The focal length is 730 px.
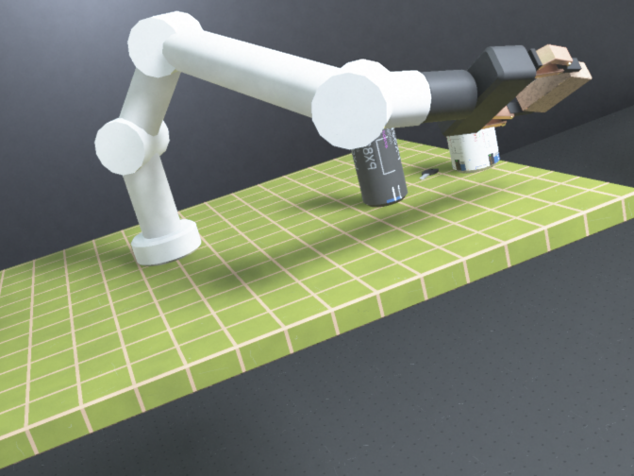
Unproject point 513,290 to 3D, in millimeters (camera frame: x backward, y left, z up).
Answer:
(-2683, -711, -190)

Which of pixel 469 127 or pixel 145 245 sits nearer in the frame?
pixel 469 127

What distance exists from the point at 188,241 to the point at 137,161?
0.132m

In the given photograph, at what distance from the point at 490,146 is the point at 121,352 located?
58.6cm

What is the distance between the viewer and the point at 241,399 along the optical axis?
7.916 ft

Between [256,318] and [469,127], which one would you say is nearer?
[256,318]

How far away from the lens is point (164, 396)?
68.8 centimetres

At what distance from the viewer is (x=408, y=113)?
0.729 m

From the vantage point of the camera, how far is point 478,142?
103.4 cm

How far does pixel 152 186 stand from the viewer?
99.3 cm

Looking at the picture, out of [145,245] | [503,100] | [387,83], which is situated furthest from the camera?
[145,245]

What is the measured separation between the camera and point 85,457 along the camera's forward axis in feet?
7.540

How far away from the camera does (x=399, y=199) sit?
1006 millimetres

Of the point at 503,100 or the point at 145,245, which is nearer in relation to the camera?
the point at 503,100

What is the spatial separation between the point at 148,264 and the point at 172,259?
0.036 metres

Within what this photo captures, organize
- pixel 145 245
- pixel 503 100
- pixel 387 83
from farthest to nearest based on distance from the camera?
pixel 145 245, pixel 503 100, pixel 387 83

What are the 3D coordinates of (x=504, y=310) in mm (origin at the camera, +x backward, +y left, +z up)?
(-2557, -645, -249)

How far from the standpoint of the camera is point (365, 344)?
256.6 cm

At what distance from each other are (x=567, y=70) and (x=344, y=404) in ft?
5.229

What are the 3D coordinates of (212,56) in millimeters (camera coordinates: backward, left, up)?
(-832, 119, 208)

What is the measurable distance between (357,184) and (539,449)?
102.9 cm

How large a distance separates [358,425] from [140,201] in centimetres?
130.7

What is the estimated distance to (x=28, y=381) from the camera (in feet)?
2.444
